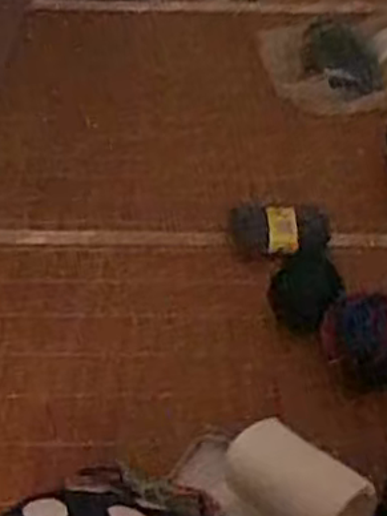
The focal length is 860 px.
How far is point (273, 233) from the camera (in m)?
0.900
